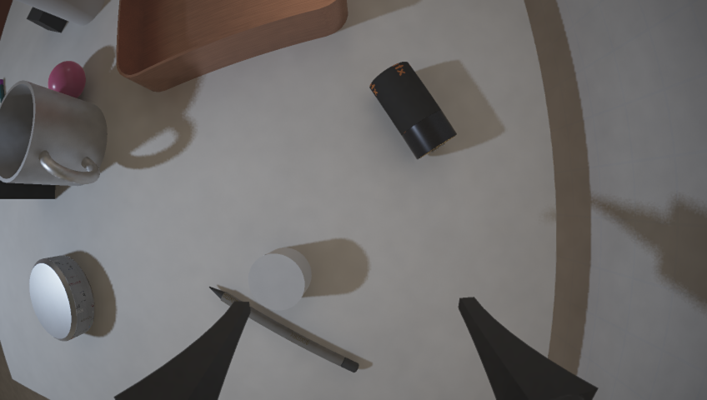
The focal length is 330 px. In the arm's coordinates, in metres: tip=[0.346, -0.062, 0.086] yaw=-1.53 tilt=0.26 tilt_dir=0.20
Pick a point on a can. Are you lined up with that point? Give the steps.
Can: pixel (62, 297)
Where the gripper would land: (359, 260)
Error right in the image: about -0.275 m
Error up in the image: about -0.043 m
Image right, in the arm's axes = (cos(yaw), sin(yaw)) = (cos(-1.53), sin(-1.53)) = (0.041, -0.999)
Image up, in the arm's axes = (-sin(yaw), cos(yaw)) = (0.999, 0.041)
Move = error right * image right + error up * image up = -0.275 * (0.041, -0.999) + (-0.043) * (0.999, 0.041) = (-0.054, 0.273) m
New position = tip + move = (0.346, -0.062) + (-0.054, 0.273) = (0.292, 0.211) m
Length of the move = sqrt((-0.054)^2 + 0.273^2) = 0.278 m
Lined up (within 0.02 m)? 0.278 >= 0.02, so no
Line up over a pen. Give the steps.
Pen: pixel (292, 334)
Where the gripper would land: (359, 260)
Error right in the image: about -0.051 m
Error up in the image: about -0.056 m
Image right, in the arm's axes = (cos(yaw), sin(yaw)) = (cos(-1.53), sin(-1.53)) = (0.041, -0.999)
Image up, in the arm's axes = (-sin(yaw), cos(yaw)) = (0.999, 0.041)
Move = error right * image right + error up * image up = -0.051 * (0.041, -0.999) + (-0.056) * (0.999, 0.041) = (-0.058, 0.049) m
New position = tip + move = (0.346, -0.062) + (-0.058, 0.049) = (0.288, -0.013) m
Length of the move = sqrt((-0.058)^2 + 0.049^2) = 0.076 m
Already lined up (within 0.02 m)? 0.076 >= 0.02, so no
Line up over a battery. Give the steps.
Battery: pixel (412, 109)
Where the gripper would land: (359, 260)
Error right in the image: about 0.035 m
Error up in the image: about 0.102 m
Image right, in the arm's axes = (cos(yaw), sin(yaw)) = (cos(-1.53), sin(-1.53)) = (0.041, -0.999)
Image up, in the arm's axes = (-sin(yaw), cos(yaw)) = (0.999, 0.041)
Move = error right * image right + error up * image up = 0.035 * (0.041, -0.999) + 0.102 * (0.999, 0.041) = (0.103, -0.031) m
New position = tip + move = (0.346, -0.062) + (0.103, -0.031) = (0.449, -0.093) m
Length of the move = sqrt(0.103^2 + (-0.031)^2) = 0.108 m
Already lined up (within 0.02 m)? 0.108 >= 0.02, so no
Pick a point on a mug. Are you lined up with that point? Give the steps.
Mug: pixel (52, 136)
Where the gripper would land: (359, 260)
Error right in the image: about -0.235 m
Error up in the image: about 0.097 m
Image right, in the arm's axes = (cos(yaw), sin(yaw)) = (cos(-1.53), sin(-1.53)) = (0.041, -0.999)
Image up, in the arm's axes = (-sin(yaw), cos(yaw)) = (0.999, 0.041)
Move = error right * image right + error up * image up = -0.235 * (0.041, -0.999) + 0.097 * (0.999, 0.041) = (0.087, 0.239) m
New position = tip + move = (0.346, -0.062) + (0.087, 0.239) = (0.433, 0.177) m
Length of the move = sqrt(0.087^2 + 0.239^2) = 0.254 m
Lined up (within 0.02 m)? 0.254 >= 0.02, so no
